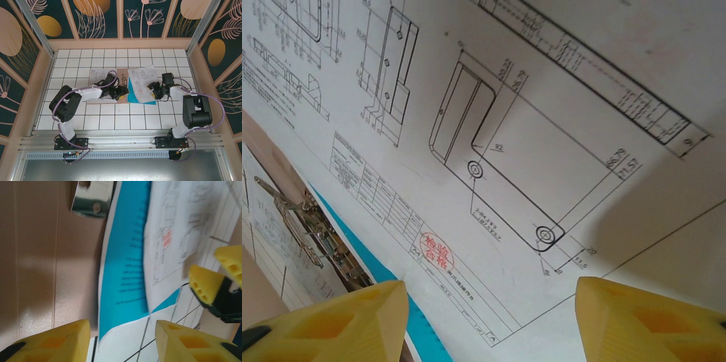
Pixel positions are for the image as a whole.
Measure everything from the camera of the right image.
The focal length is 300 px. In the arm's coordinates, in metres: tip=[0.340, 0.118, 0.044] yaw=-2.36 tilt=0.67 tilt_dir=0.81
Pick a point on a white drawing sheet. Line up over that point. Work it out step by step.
White drawing sheet: at (544, 136)
Going straight down, the gripper lands at: (539, 244)
Gap right in the image ≈ -0.001 m
Gap up in the image ≈ 0.043 m
Image right, in the arm's axes = (cos(yaw), sin(yaw)) = (cos(-2.36), sin(-2.36)) = (-0.710, -0.704)
Image up, in the arm's axes = (-sin(yaw), cos(yaw)) = (0.704, -0.710)
Move = gap right × image right + gap up × image up = -0.001 × (-0.710, -0.704) + 0.043 × (0.704, -0.710) = (0.031, -0.030) m
Goal = tip + move = (0.340, 0.118) + (0.031, -0.030) = (0.371, 0.088) m
Distance to move = √(0.031² + (-0.030)²) = 0.043 m
Lined up already (within 0.02 m)? 0.043 ≥ 0.02, so no
